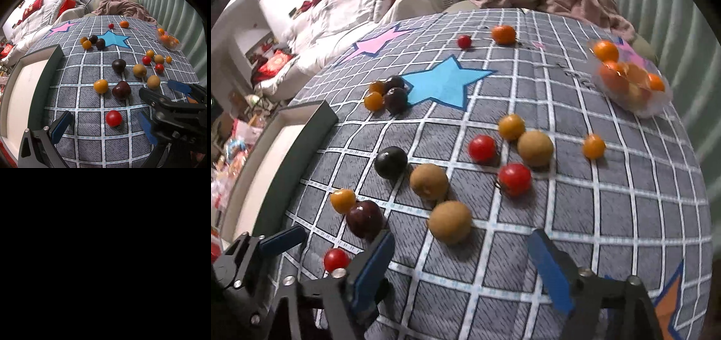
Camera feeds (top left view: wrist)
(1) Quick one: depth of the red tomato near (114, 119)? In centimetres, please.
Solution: approximately 9.3 centimetres
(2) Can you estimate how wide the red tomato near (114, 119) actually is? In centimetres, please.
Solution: approximately 2.2 centimetres
